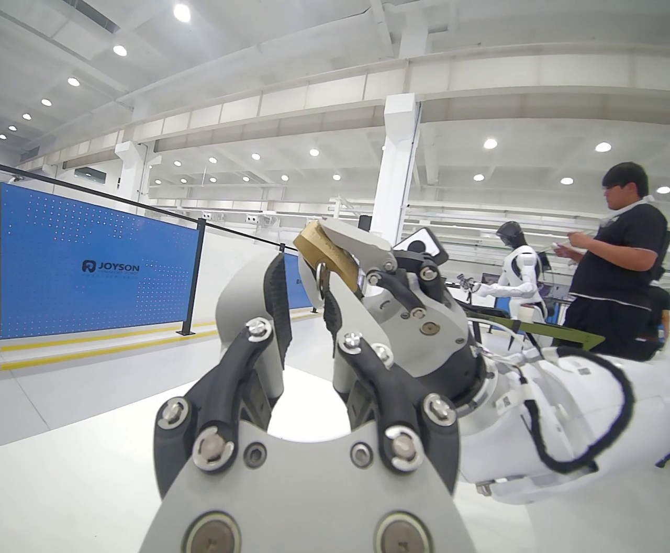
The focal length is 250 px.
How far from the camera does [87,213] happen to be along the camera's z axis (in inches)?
63.83

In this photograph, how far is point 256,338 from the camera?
0.292 feet

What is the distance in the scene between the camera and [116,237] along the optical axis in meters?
1.805

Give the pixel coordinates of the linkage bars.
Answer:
[236, 361]

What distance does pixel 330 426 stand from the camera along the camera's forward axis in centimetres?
45.4

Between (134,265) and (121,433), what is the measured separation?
203.9 centimetres

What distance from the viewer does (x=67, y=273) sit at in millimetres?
1574

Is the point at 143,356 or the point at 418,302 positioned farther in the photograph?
the point at 143,356

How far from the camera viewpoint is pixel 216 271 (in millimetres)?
2731

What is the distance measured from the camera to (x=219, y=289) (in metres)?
2.806

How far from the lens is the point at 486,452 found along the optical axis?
17.8 cm

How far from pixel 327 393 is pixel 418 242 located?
17.79 inches

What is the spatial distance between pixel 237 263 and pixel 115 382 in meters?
1.764

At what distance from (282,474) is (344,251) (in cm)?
12.1

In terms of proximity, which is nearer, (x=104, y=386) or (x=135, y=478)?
(x=135, y=478)

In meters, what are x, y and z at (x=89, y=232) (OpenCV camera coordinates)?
(-1.571, -0.326, 1.649)

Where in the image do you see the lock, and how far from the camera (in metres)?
[325, 255], 0.145 metres

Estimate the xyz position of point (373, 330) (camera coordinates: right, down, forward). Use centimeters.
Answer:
(2.1, 1.9, 9.3)

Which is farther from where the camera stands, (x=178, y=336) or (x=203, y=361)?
(x=178, y=336)
